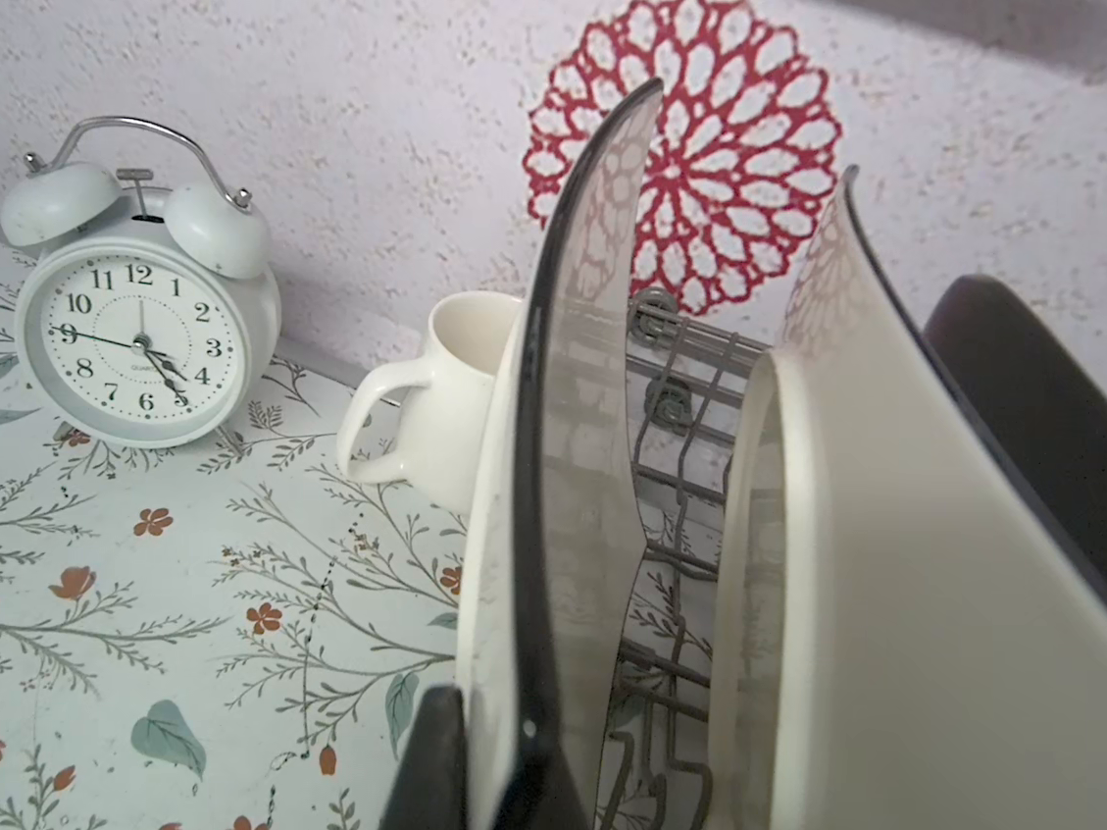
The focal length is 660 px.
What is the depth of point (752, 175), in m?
0.360
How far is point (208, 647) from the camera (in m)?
0.272
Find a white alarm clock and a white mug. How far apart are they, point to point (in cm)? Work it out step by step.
White alarm clock: at (148, 311), depth ≈ 31.0 cm
White mug: at (468, 324), depth ≈ 36.5 cm
Offset in the image plane ≈ 14.9 cm
Depth offset = 36.5 − 31.0 = 5.5 cm
Straight-line distance = √(offset in the image plane² + depth offset²) = √(14.9² + 5.5²) = 15.9 cm
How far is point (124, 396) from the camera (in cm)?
32.7
